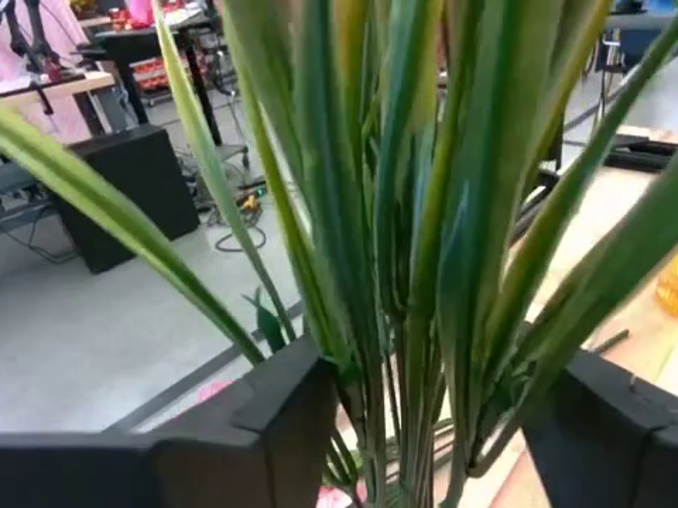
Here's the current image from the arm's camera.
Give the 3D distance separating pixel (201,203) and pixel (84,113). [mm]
They're about 779 mm apart.
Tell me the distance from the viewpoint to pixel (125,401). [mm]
About 1596 mm from the camera.
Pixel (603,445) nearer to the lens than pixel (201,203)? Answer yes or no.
Yes.
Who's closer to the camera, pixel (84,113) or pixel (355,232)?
That would be pixel (355,232).
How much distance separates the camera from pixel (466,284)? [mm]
About 79 mm.
